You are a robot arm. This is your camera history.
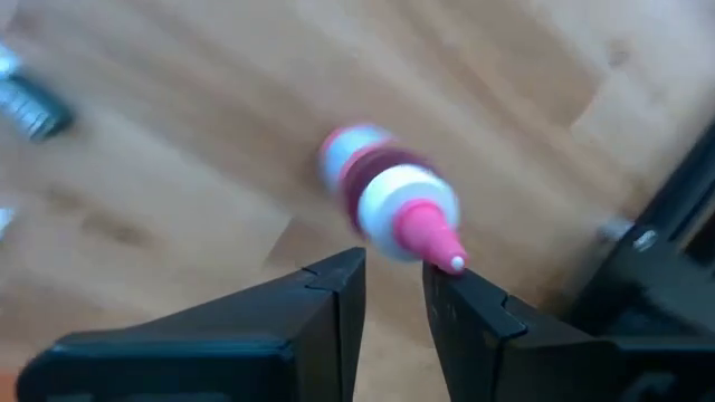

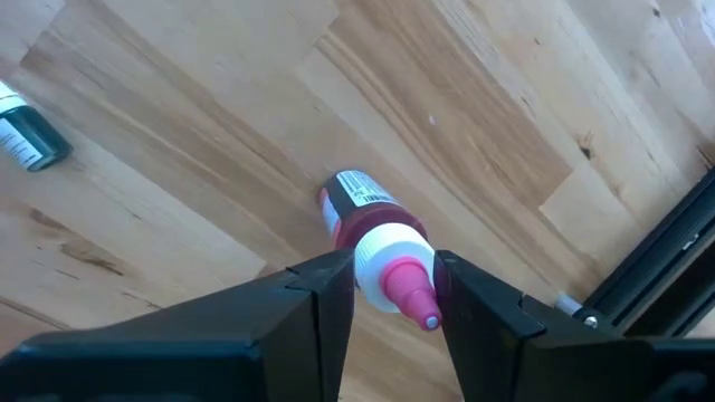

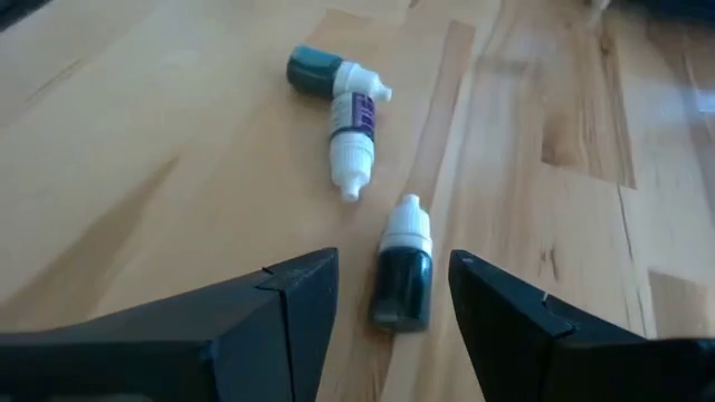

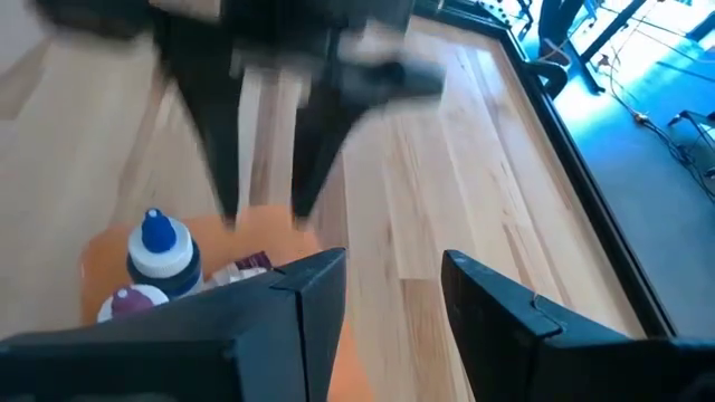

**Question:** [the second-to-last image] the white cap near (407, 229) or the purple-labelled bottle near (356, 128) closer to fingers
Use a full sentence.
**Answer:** Measured against the white cap near (407, 229) and the purple-labelled bottle near (356, 128), the gripper tips sit closer to the white cap.

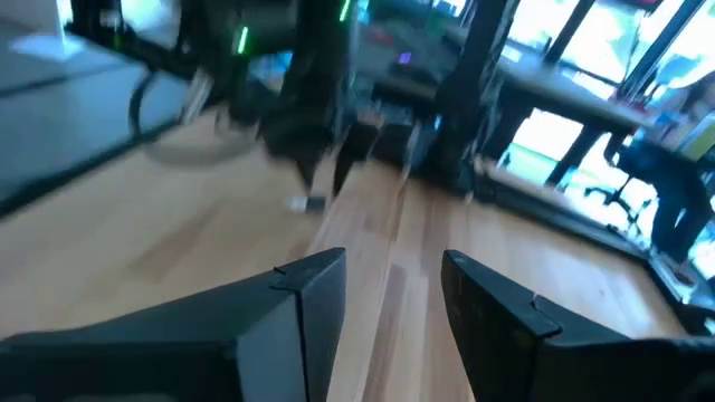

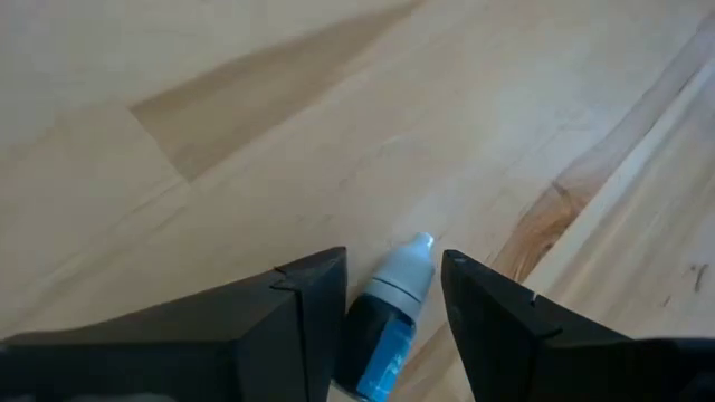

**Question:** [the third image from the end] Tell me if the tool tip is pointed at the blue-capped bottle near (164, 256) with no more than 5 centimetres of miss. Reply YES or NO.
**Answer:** NO

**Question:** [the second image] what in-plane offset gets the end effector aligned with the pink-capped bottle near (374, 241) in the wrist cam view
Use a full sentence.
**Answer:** Pointing the fingers straight at the pink-capped bottle near (374, 241) calls for a shift of 0.7 centimetres to the left and 0.4 centimetres up.

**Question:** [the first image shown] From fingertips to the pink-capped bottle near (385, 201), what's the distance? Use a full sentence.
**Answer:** The gap from the gripper tips to the pink-capped bottle near (385, 201) is around 1.9 centimetres.

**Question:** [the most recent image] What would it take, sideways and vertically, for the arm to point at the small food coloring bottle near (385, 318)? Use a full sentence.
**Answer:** Before approaching the small food coloring bottle near (385, 318), the arm must first move 0.5 centimetres to the left and 0.3 centimetres down.

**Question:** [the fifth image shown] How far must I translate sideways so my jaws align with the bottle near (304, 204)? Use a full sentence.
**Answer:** Relative to the jaws, the side-to-side position of the bottle near (304, 204) is 8.2 centimetres to the left.

